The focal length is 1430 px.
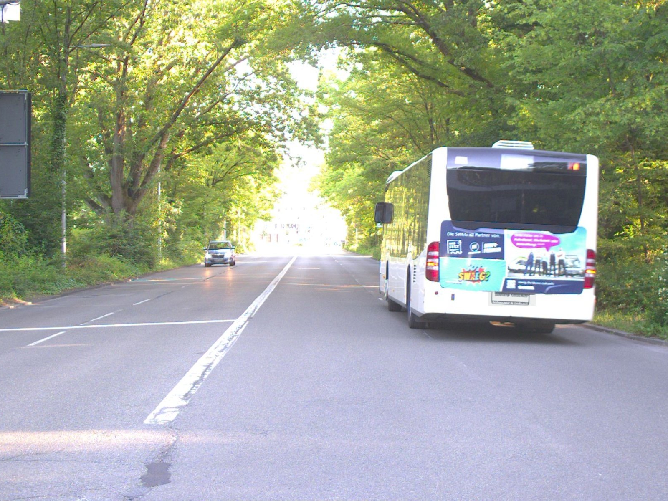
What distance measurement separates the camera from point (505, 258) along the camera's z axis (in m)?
20.5

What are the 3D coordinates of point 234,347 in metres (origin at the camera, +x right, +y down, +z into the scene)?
(-1.34, 1.30, 19.21)

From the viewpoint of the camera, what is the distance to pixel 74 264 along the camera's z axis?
154 feet

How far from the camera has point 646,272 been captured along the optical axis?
92.2 feet

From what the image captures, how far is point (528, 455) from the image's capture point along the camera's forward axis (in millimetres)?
10174

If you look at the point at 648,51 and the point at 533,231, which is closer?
the point at 533,231

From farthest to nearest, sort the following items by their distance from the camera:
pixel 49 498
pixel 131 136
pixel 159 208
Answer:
1. pixel 159 208
2. pixel 131 136
3. pixel 49 498

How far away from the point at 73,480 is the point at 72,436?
215 cm

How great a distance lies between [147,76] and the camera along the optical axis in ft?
205

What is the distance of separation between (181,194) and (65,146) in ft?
92.5

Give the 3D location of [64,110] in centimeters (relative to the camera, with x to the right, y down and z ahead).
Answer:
(-1013, -521, 5355)

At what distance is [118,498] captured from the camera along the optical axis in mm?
8331

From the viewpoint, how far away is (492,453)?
10252mm

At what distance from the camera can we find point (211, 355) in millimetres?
17981

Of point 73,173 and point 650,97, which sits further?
point 73,173

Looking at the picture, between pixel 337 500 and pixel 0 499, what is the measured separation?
6.57ft

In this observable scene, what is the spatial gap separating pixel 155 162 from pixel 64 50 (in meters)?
20.2

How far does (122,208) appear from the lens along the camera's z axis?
65.0 meters

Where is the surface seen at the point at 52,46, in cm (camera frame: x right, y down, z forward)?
(-999, -719, 5064)

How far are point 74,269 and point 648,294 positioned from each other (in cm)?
2587

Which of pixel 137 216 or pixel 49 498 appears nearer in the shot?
pixel 49 498

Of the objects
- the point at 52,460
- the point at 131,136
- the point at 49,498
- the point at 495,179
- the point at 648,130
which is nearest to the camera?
the point at 49,498

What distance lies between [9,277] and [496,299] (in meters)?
19.4
